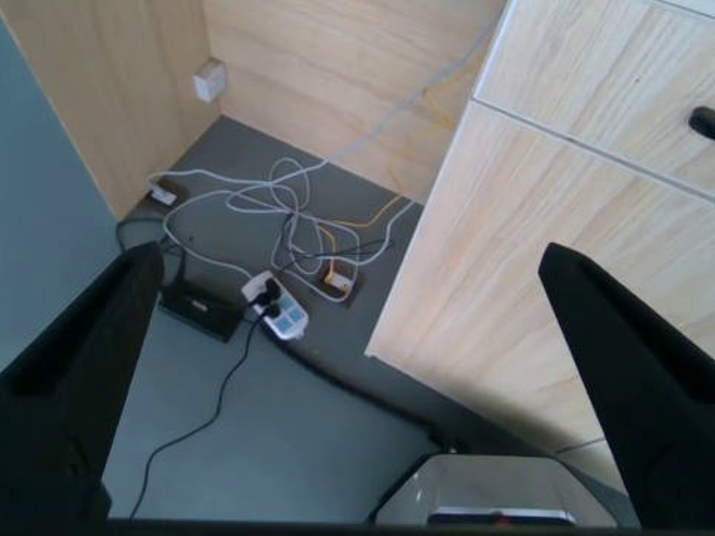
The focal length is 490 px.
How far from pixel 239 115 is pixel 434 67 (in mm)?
583

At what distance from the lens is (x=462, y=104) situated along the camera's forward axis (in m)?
1.011

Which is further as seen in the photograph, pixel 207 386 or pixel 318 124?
pixel 318 124

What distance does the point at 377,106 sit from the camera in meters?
1.106

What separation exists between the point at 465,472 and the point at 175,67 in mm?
1029

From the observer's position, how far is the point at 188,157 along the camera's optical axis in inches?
50.27

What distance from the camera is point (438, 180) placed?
587mm

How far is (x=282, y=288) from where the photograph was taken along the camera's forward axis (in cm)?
112.8

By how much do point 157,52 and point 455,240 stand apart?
0.803 metres

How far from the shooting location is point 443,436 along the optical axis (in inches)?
41.46

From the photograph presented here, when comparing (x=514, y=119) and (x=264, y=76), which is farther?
(x=264, y=76)

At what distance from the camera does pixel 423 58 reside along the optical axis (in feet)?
3.188

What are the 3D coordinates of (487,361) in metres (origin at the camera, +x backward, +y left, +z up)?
(-0.859, -0.217, -0.158)

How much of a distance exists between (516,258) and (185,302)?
2.417 ft

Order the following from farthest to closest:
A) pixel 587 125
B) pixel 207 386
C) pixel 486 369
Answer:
pixel 207 386 > pixel 486 369 > pixel 587 125

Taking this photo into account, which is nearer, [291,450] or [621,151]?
[621,151]

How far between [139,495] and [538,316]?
0.790 m

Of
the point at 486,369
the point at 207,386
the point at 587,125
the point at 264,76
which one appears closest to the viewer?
the point at 587,125

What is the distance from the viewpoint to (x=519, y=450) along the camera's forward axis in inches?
41.53

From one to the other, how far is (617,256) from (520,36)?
0.874ft

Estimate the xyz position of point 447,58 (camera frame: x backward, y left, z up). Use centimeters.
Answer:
(-95.2, -16.4, 38.9)

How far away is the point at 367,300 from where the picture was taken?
116.3cm

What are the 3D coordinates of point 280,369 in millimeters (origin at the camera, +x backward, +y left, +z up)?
(-1073, 170, -224)
